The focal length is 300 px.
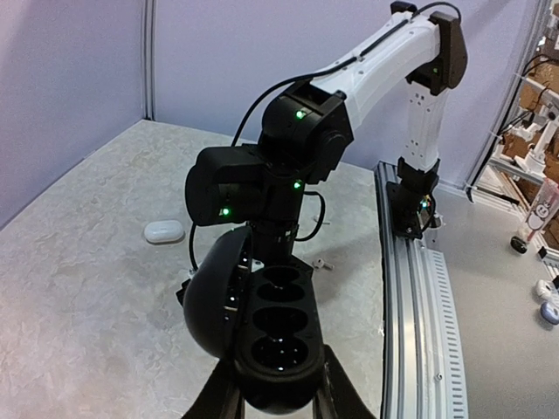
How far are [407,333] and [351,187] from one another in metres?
0.382

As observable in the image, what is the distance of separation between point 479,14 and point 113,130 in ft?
3.346

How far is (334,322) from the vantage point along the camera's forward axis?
400 millimetres

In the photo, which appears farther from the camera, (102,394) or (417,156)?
(417,156)

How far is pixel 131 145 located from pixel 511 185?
1.307 metres

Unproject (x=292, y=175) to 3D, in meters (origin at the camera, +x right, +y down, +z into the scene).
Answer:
(0.014, -0.028, 0.274)

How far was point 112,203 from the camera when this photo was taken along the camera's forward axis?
20.43 inches

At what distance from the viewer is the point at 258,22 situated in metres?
0.664

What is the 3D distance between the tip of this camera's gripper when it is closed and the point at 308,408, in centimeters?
28.1

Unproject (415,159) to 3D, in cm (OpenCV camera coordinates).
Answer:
(26.0, -8.8, 51.6)

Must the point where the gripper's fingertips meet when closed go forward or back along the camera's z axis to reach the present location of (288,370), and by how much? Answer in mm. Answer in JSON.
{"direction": "back", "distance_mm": 23}

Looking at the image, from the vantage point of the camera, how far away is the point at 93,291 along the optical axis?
0.369 m

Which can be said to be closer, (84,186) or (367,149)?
(84,186)

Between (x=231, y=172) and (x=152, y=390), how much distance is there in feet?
0.887

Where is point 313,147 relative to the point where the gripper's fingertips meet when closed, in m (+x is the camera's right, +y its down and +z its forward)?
(0.032, -0.105, 0.168)

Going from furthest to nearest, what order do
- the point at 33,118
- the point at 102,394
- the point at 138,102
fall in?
1. the point at 138,102
2. the point at 33,118
3. the point at 102,394

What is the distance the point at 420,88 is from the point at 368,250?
29.7 centimetres

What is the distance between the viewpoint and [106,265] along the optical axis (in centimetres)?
40.8

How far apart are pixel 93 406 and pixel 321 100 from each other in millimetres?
419

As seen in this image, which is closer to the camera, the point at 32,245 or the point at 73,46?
the point at 32,245

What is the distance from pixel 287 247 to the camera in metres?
0.329

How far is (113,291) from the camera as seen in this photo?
37.7 cm

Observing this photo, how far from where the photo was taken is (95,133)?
66.8 centimetres

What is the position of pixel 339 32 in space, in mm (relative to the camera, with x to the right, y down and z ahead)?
(153, -425, 636)

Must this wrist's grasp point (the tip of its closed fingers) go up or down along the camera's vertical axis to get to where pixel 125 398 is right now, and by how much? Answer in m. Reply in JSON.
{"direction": "down", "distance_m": 0.172}

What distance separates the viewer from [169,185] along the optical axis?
59.1 cm

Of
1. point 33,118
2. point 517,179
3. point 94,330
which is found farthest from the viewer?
point 517,179
